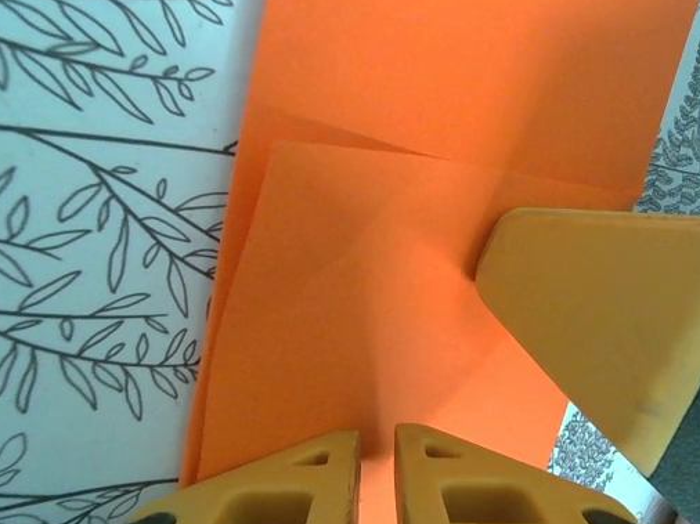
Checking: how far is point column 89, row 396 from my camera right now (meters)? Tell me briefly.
The estimated depth of point column 89, row 396 from the camera is 0.066 m.

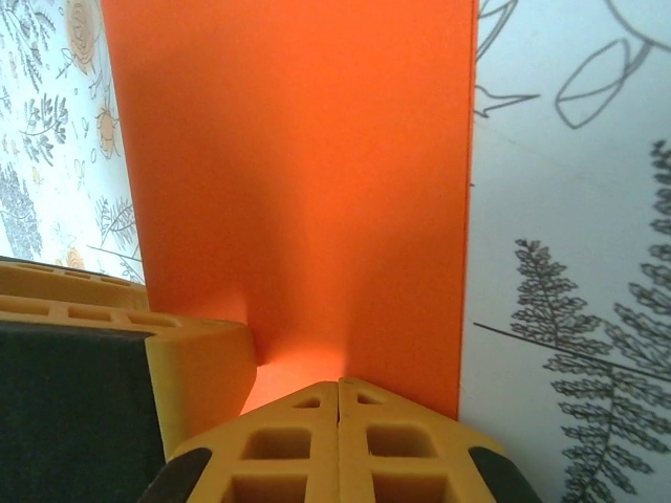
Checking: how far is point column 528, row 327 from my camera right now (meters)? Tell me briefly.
The estimated depth of point column 528, row 327 from the camera is 0.062 m.

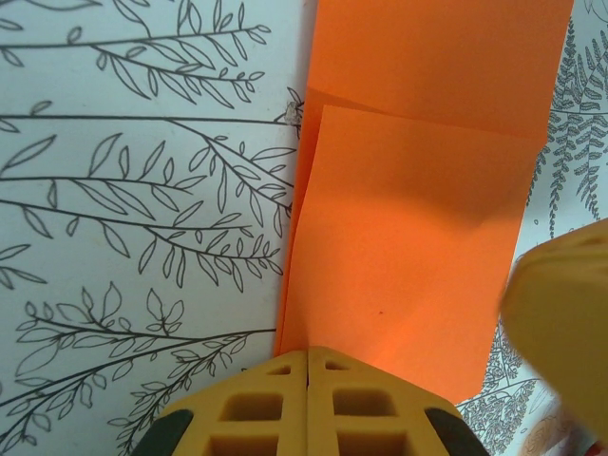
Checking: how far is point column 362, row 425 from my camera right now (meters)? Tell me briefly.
The estimated depth of point column 362, row 425 from the camera is 0.058 m.

